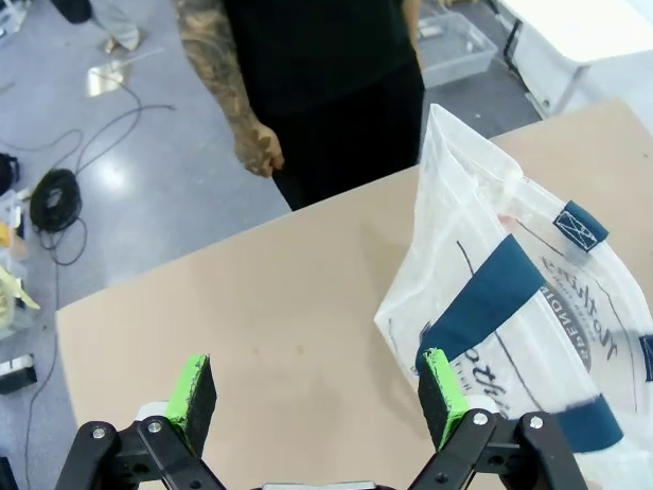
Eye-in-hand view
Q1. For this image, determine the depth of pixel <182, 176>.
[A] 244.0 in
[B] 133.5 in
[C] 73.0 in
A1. [C]

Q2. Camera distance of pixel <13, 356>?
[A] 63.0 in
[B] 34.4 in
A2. [A]

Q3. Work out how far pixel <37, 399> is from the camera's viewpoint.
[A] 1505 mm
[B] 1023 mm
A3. [A]

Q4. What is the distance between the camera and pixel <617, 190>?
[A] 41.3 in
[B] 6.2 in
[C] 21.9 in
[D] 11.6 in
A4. [C]

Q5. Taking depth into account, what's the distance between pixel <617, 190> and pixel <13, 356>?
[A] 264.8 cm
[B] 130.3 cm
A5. [A]

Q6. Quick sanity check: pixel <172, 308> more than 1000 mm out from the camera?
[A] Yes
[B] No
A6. [B]

